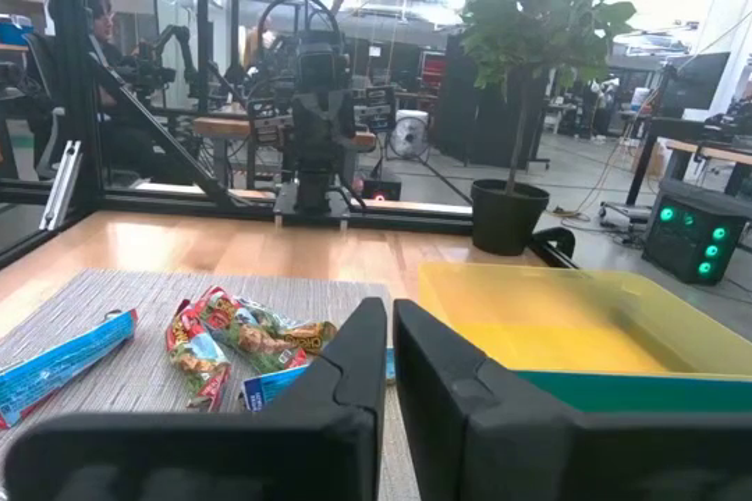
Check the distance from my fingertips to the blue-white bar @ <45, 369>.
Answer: 31.6 cm
